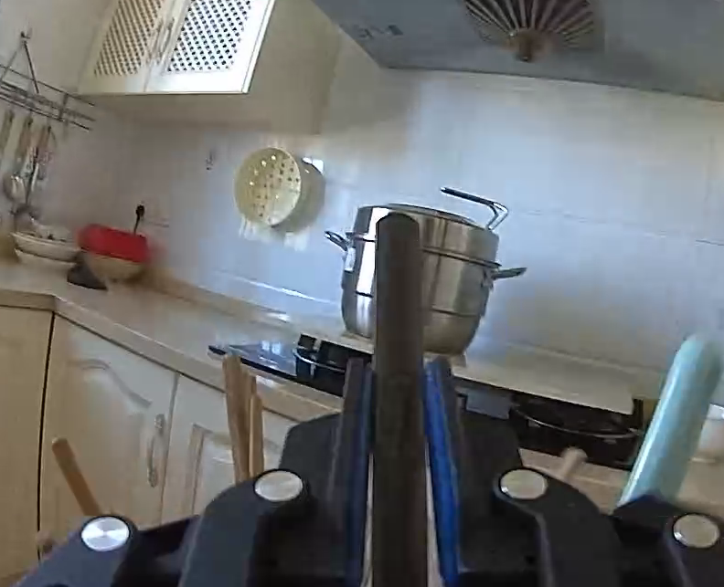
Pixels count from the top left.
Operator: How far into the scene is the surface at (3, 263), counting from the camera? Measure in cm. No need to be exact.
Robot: About 128 cm.
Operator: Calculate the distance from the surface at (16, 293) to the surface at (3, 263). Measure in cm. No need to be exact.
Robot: About 39 cm.
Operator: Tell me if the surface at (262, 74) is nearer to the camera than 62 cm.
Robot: No.
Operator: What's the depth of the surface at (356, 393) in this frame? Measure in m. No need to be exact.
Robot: About 0.11 m.
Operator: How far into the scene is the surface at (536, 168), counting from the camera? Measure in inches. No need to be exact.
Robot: About 48 in.
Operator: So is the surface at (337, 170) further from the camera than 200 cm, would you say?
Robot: No.
